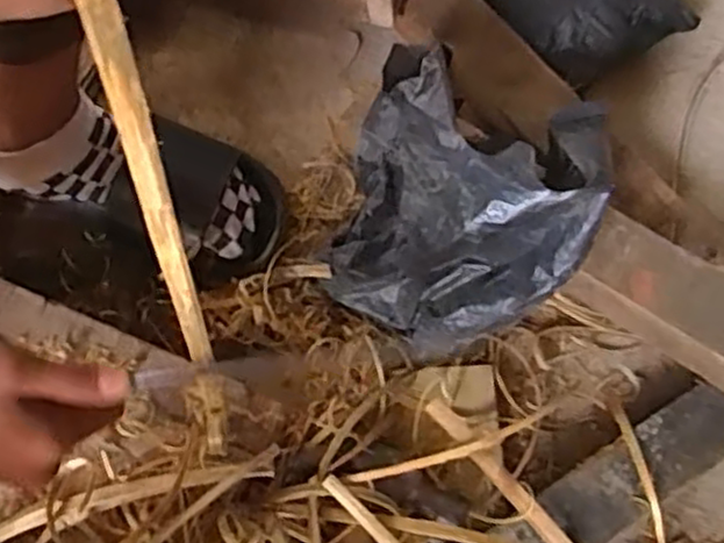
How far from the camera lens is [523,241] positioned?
0.549 metres

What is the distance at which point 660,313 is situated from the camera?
0.600 meters

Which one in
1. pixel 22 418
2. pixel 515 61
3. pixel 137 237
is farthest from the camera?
pixel 515 61

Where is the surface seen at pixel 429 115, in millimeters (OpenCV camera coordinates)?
(46, -108, 548)

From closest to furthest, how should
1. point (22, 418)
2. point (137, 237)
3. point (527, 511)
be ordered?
1. point (22, 418)
2. point (527, 511)
3. point (137, 237)

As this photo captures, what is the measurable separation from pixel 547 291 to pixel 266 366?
21.8 cm

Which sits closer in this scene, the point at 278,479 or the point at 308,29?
the point at 278,479

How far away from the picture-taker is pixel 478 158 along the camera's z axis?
0.522m

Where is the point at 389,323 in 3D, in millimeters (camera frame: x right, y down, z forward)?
(21, 40, 619)

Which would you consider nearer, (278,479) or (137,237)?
(278,479)

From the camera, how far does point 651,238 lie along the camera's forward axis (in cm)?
62.4

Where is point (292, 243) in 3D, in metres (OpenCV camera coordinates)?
(-0.059, -0.024, 0.663)

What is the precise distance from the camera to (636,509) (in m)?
0.573

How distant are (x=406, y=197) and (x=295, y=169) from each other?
156 mm

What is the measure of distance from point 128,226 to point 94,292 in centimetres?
6.2

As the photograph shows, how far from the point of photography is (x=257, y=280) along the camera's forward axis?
635mm

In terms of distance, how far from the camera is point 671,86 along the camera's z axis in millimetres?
759

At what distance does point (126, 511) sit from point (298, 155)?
33.3 centimetres

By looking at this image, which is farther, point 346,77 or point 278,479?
point 346,77

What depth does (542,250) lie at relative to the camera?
0.540 meters

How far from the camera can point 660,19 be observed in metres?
0.723

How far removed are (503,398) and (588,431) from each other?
0.074 m

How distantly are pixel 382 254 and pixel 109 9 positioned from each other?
0.360m
